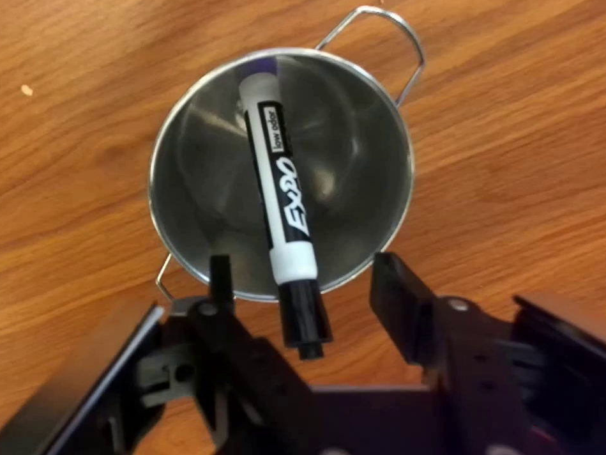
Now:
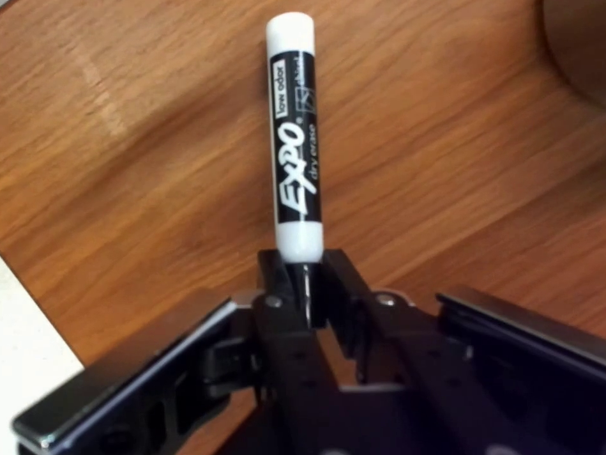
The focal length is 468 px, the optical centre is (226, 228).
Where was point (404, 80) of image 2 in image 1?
[62, 165]
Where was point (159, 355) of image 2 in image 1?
on the gripper
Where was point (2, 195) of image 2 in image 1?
out of view
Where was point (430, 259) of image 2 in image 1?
[85, 296]
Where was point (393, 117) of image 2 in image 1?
[54, 191]
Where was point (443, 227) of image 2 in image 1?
[94, 276]
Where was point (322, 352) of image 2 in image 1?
on the gripper
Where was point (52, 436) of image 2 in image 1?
on the gripper
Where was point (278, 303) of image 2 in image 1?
on the gripper
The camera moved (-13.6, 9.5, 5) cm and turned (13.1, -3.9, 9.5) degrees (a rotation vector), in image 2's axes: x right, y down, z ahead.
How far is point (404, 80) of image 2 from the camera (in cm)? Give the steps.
Same point in image 1: (62, 165)
Lens distortion: small
With the camera's turn undone = (62, 165) rotated by (-13.1, 3.9, -9.5) degrees = (98, 297)
Parallax in x = 98 - 404 = -306 px
Pixels from centre = 98 - 226 = -128 px
Depth = (focal length * move right - pixels from centre * move ahead) / parallax = (468 * (-13.6) - (-128) * 5) / (-306) = (-6364.8 - (-640)) / (-306) = -5724.8 / (-306) = 18.7 cm
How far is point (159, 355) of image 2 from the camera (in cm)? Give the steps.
Same point in image 1: it moves with the camera, so can't triangulate
Depth by eye: about 10.3 cm
